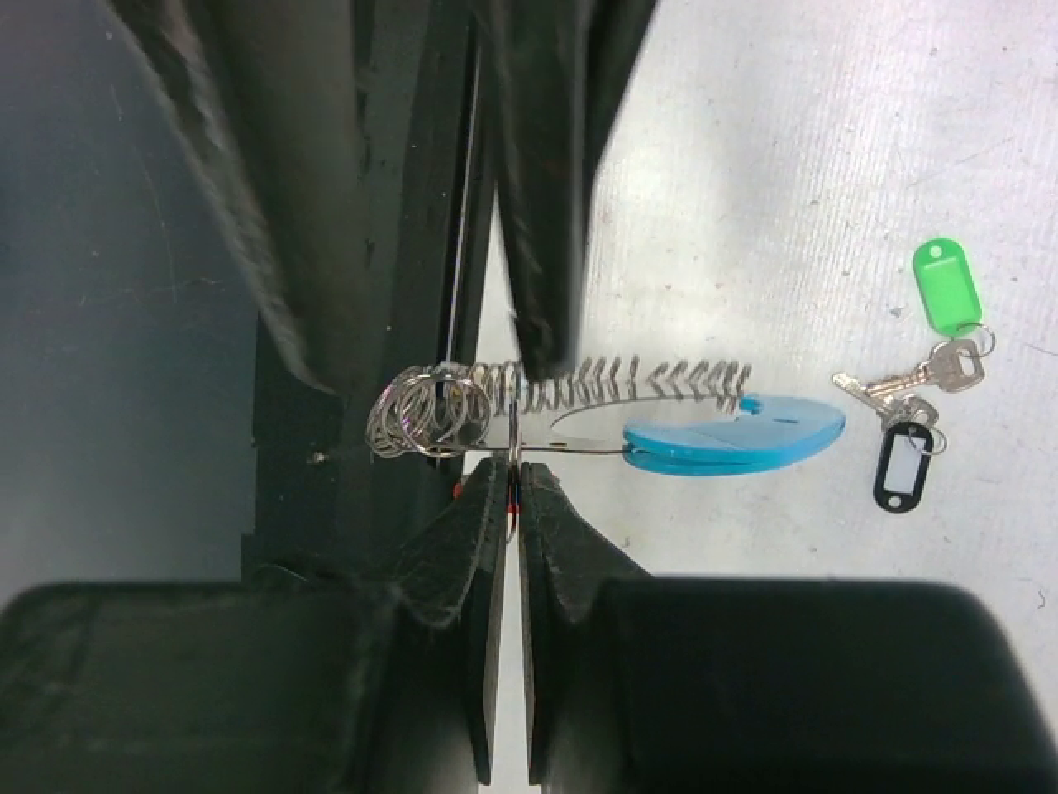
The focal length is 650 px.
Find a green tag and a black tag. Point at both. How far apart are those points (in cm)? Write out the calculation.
Green tag: at (938, 263), depth ≈ 31.6 cm
Black tag: at (910, 442), depth ≈ 32.9 cm
Gap in the image plane ≈ 8.9 cm
Depth gap = 32.9 − 31.6 = 1.3 cm
Straight-line distance = √(gap in the image plane² + depth gap²) = √(8.9² + 1.3²) = 9.0 cm
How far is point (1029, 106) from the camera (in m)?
0.299
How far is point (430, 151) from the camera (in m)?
0.387
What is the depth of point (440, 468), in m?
0.416
